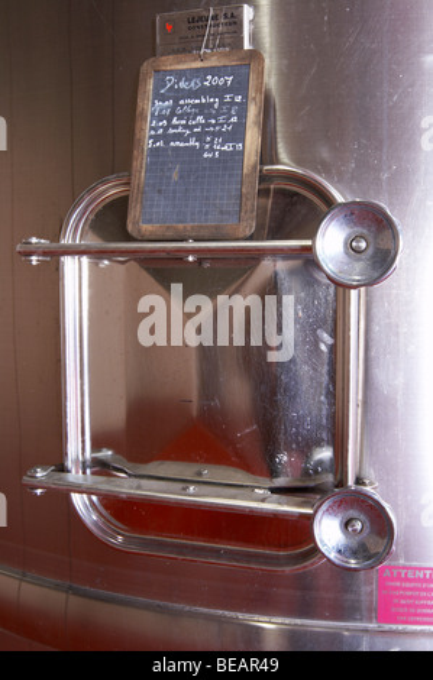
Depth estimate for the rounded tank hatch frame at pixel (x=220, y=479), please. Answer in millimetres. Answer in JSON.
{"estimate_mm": 1201}
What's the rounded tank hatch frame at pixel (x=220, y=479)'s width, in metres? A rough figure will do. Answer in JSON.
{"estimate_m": 0.40}
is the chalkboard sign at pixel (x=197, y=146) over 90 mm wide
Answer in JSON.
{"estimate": true}
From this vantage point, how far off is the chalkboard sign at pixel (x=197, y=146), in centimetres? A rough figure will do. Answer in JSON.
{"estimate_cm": 117}
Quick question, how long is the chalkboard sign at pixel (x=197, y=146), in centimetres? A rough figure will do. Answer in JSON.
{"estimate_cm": 25}
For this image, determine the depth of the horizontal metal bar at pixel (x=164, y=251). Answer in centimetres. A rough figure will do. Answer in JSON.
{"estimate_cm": 114}
